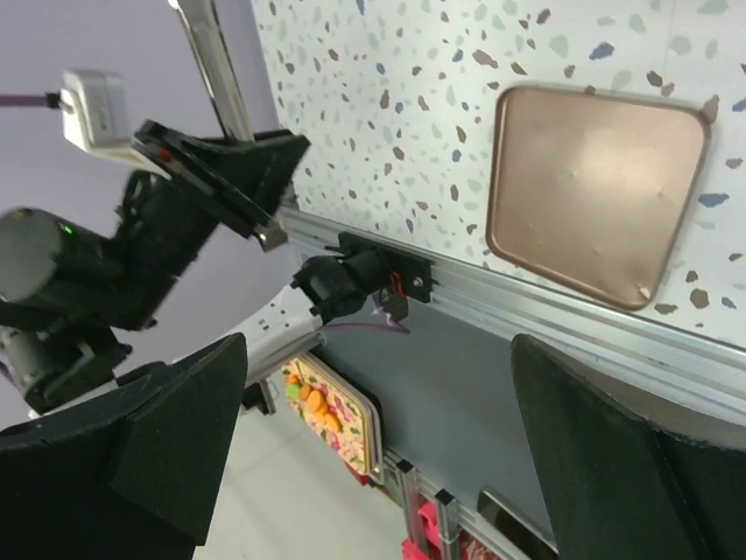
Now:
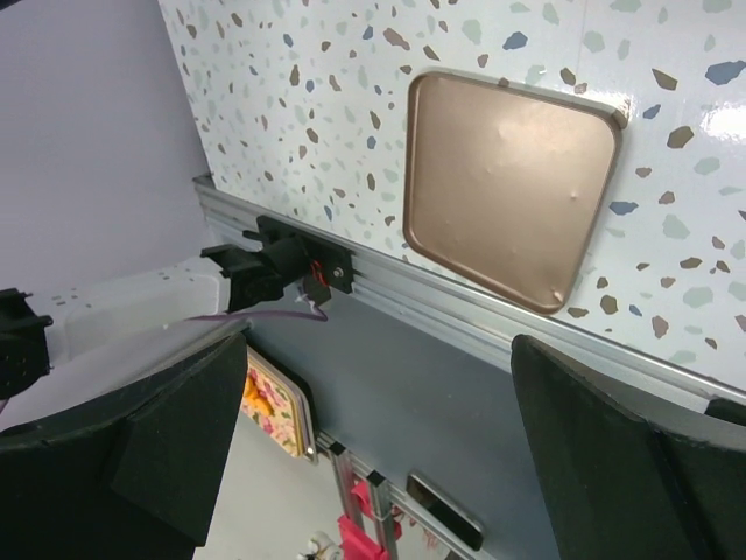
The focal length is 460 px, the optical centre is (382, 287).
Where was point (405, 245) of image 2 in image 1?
[486, 252]
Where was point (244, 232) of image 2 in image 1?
[324, 249]
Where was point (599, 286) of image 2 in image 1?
[689, 280]
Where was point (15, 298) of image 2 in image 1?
moved
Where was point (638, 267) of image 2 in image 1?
[730, 258]
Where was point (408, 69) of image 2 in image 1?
[495, 85]
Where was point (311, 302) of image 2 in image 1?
[388, 314]
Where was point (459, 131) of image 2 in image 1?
[545, 138]
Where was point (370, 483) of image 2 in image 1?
[438, 502]
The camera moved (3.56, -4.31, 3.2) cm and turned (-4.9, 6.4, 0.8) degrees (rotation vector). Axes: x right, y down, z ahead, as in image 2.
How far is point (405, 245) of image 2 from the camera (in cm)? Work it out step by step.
Match in image 1: (486, 252)
Lens distortion: small
With the camera's turn undone = (486, 252) rotated by (4.9, -6.4, -0.8) degrees = (433, 212)
Parallax in y = 212 - 245 = -33 px
Pixels from centre = 212 - 287 = -75 px
Depth = (focal length × move down - pixels from centre × move ahead) / parallax = (460 × (-4.31) - (-75) × 3.2) / (-33) = (-1982.6 - (-240)) / (-33) = -1742.6 / (-33) = 52.8 cm
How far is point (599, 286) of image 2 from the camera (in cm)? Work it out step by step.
Match in image 1: (689, 280)
Lens distortion: small
With the camera's turn undone = (689, 280) rotated by (4.9, -6.4, -0.8) degrees = (621, 238)
Parallax in y = 238 - 286 = -48 px
Pixels from centre = 238 - 287 = -49 px
Depth = (focal length × move down - pixels from centre × move ahead) / parallax = (460 × (-4.31) - (-49) × 3.2) / (-48) = (-1982.6 - (-156.8)) / (-48) = -1825.8 / (-48) = 38.0 cm
